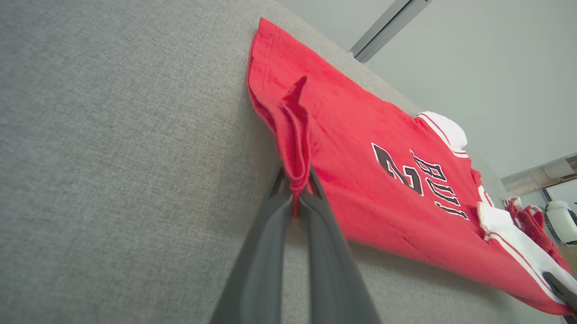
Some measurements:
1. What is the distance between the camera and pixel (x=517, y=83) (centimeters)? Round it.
Somewhere near 69 centimeters.
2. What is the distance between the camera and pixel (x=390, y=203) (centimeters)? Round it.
Somewhere near 20 centimeters.
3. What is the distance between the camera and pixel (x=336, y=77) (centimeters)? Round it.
Somewhere near 27 centimeters.
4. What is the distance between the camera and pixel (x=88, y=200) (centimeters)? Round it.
Somewhere near 10 centimeters.
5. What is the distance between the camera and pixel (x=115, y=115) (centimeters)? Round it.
Somewhere near 13 centimeters.
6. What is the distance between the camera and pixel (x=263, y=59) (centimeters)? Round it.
Somewhere near 21 centimeters.
